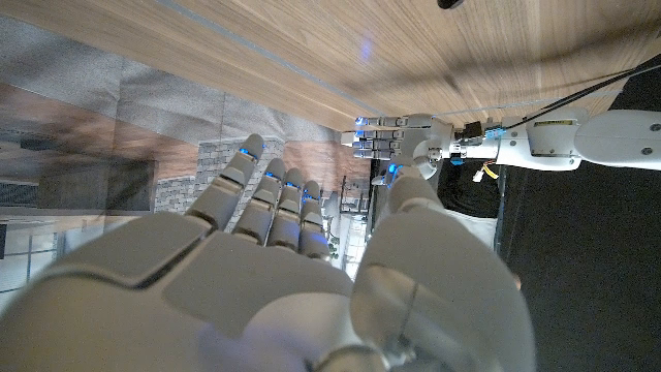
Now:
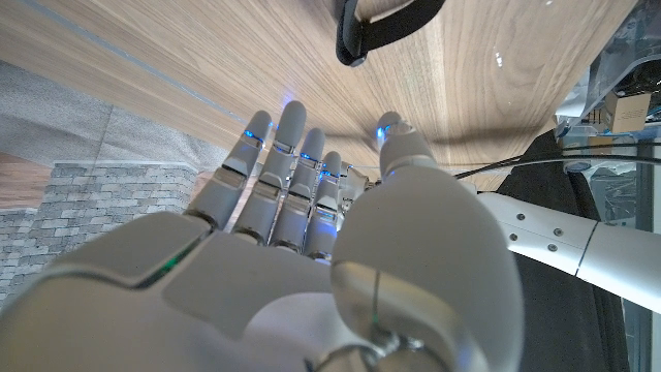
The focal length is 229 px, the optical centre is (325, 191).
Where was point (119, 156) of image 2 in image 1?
[233, 134]
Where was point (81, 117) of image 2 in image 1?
[208, 106]
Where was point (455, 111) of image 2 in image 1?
[550, 29]
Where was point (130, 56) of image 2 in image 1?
[256, 46]
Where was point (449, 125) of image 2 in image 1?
[542, 46]
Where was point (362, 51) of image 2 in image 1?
out of view
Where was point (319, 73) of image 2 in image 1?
[410, 24]
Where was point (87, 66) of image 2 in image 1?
[221, 63]
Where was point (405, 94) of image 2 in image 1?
[494, 24]
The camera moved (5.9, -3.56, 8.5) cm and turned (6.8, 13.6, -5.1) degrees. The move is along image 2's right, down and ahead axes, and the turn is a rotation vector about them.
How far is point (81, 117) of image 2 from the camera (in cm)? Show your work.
Match in image 1: (208, 106)
Lens distortion: small, but non-square pixels can throw off triangulation
Estimated depth ≈ 46.4 cm
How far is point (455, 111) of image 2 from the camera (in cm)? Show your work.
Match in image 1: (550, 29)
Lens distortion: small, but non-square pixels can throw off triangulation
Estimated depth ≈ 28.9 cm
